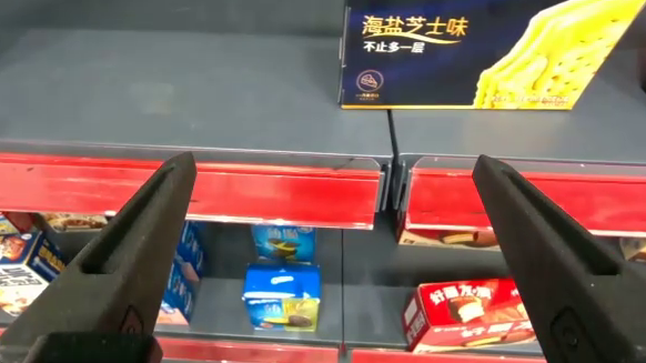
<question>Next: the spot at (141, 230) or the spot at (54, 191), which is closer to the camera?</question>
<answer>the spot at (141, 230)</answer>
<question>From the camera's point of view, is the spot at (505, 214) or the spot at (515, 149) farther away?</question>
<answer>the spot at (515, 149)</answer>
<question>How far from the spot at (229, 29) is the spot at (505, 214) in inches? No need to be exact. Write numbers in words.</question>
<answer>eleven inches</answer>
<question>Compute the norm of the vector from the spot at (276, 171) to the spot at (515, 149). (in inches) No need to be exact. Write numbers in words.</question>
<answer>six inches</answer>
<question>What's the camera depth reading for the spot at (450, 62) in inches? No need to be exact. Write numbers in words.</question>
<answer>nine inches</answer>
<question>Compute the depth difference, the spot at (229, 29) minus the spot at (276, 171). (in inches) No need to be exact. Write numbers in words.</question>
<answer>four inches</answer>
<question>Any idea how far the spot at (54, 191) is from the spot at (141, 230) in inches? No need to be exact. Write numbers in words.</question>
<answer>eight inches</answer>
